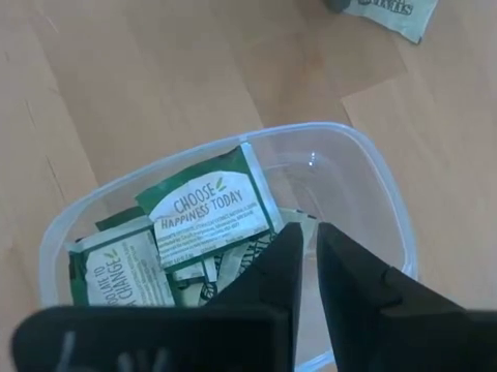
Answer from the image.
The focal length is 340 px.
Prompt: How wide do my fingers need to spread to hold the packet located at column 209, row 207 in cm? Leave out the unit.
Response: 5.0

